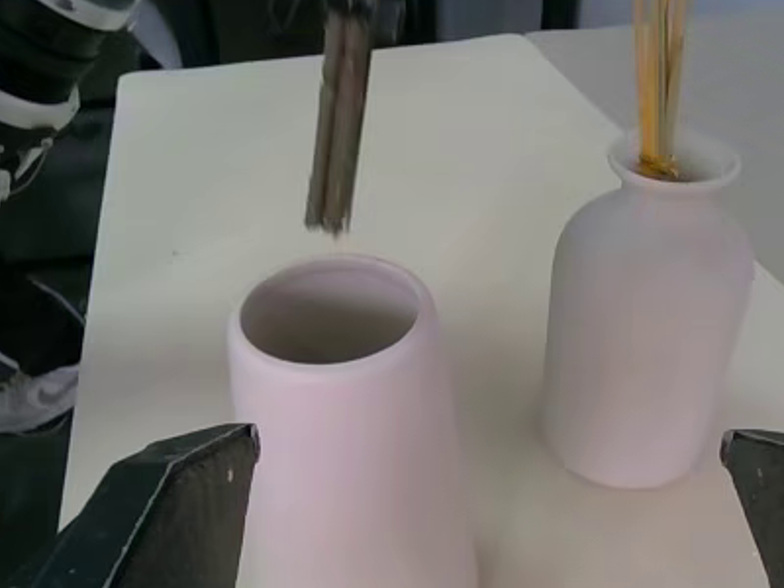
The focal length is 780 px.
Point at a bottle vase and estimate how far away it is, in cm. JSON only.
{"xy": [647, 336], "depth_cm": 28.4}
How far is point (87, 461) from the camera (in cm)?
35.8
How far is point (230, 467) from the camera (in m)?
0.09
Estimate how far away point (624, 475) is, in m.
0.33
